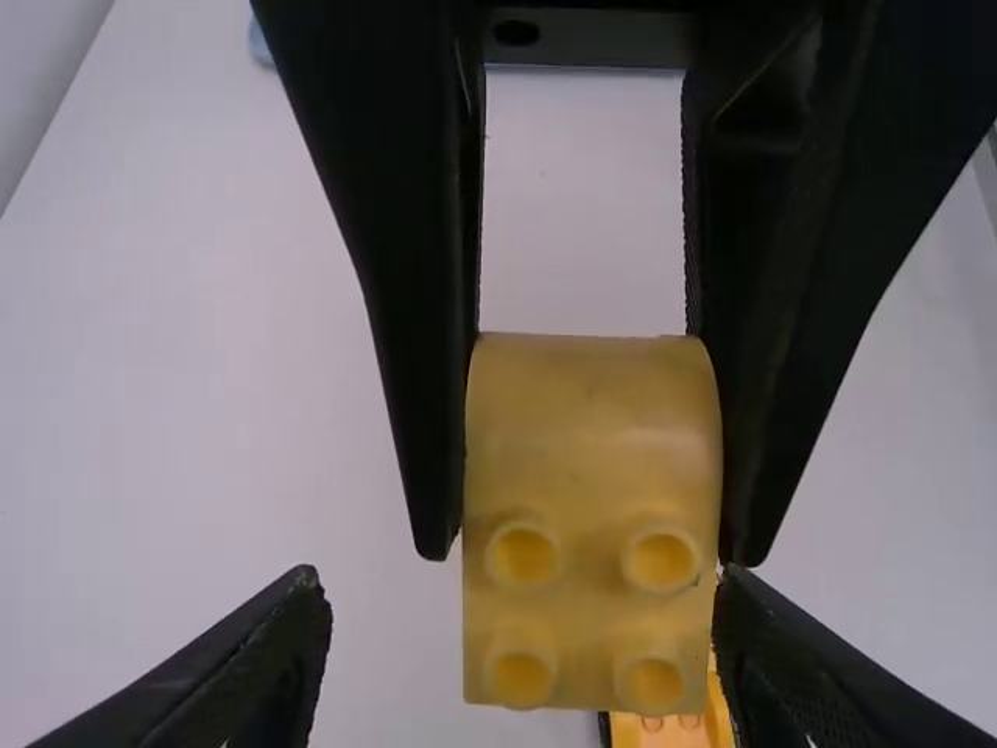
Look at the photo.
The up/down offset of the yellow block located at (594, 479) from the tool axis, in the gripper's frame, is 0.030 metres up.
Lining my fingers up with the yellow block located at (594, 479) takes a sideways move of 0.009 metres right.
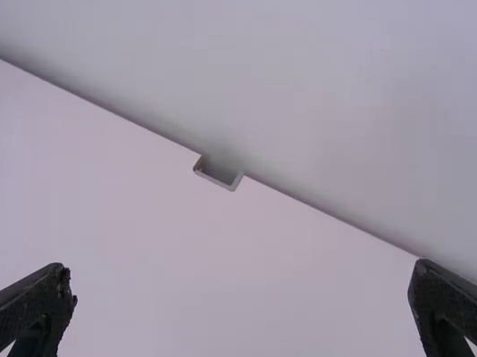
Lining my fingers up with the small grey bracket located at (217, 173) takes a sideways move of 0.032 metres left.
